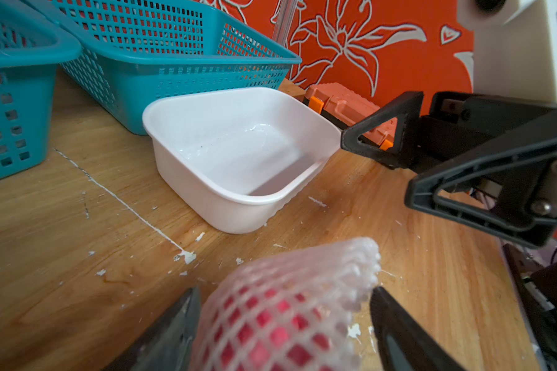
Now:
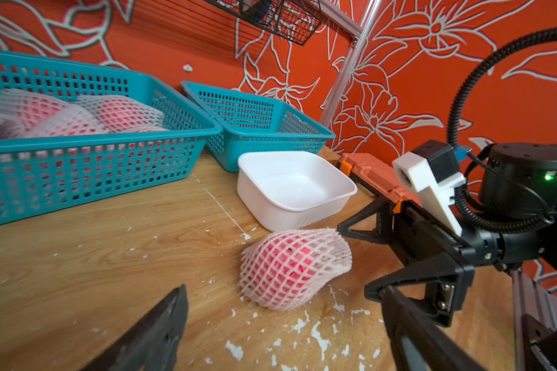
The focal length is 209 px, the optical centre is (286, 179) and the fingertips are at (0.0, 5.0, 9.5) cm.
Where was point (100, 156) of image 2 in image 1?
out of view
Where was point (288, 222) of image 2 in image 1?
[254, 218]
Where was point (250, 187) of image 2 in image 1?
[178, 168]
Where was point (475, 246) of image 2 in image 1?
out of view
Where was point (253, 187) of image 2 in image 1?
[183, 169]
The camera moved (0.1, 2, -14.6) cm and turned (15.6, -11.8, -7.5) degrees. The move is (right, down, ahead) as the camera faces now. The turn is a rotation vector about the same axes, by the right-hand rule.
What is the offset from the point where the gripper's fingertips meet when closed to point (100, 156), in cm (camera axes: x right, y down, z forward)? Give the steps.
Same point in image 1: out of view, so can't triangulate
Estimated depth ~ 24.1 cm
Right of the camera ~ -21.5 cm
Down from the camera ~ -2.4 cm
From the fingertips = (right, down, depth) - fingertips = (-21.5, -2.4, 24.1) - (0.0, 5.0, 9.5) = (-21.5, -7.4, 14.6) cm
If I closed now, would that point be between the fingertips? no
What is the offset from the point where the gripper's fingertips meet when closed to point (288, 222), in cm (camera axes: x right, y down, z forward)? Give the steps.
Same point in image 1: (254, 218)
Lens distortion: small
Without the rotation = (254, 218) rotated by (-15.6, 11.8, 7.5) degrees = (287, 279)
Shift in y = 279 - 222 = 57 px
Pixels from centre = 279 - 179 = 100 px
Depth = (focal length * move down - pixels from centre * move ahead) / shift = (209 * 2 - 100 * (-14.6)) / 57 = (418 - (-1460)) / 57 = 1878 / 57 = 32.9 cm
Right of the camera ~ 0.3 cm
Down from the camera ~ 6.4 cm
From the fingertips = (right, down, depth) - fingertips = (0.3, 6.4, 32.9) - (0.0, 5.0, 9.5) = (0.3, 1.4, 23.4) cm
If I closed now, would that point be between the fingertips? no
